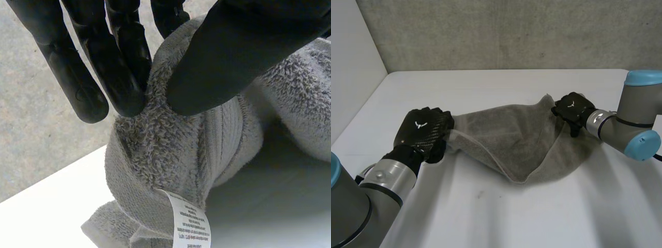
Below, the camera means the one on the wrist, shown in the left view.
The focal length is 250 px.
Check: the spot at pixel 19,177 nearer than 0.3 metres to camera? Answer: Nope
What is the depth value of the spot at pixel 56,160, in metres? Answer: The camera is 0.676 metres from the spot at pixel 56,160.
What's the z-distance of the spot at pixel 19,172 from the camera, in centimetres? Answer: 63.9 centimetres or so.
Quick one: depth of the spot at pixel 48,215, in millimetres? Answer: 469 millimetres from the camera.
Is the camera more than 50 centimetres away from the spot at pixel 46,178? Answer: Yep
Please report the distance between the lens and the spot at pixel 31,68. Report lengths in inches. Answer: 24.6 inches, roughly.
